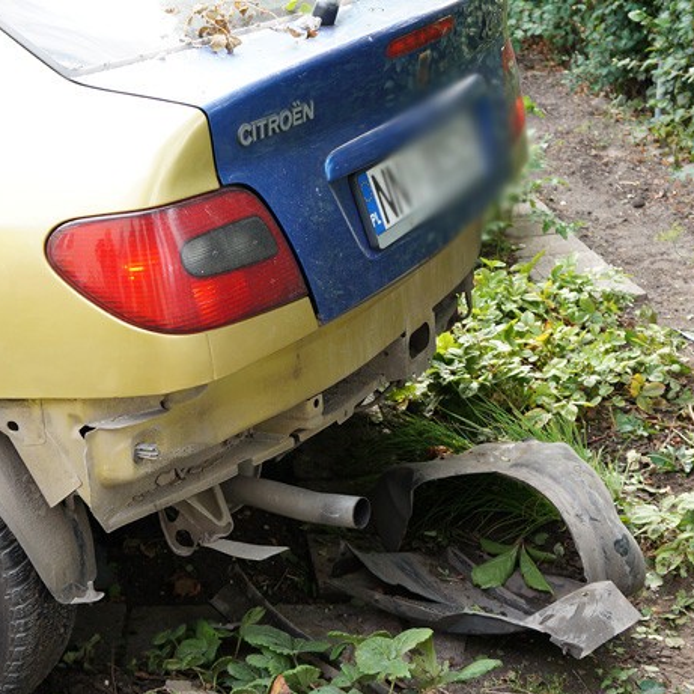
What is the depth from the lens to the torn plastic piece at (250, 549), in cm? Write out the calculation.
Opposite edges: (201, 544), (279, 554)
Real size parallel to the image plane ≈ 18.2 cm
Apparent size = √((279 − 201)² + (554 − 544)²) = 79 px
Focal length ≈ 1160 px
Distance = focal length × real size / apparent size = 1160 × 18.2 / 79 = 267.2 cm
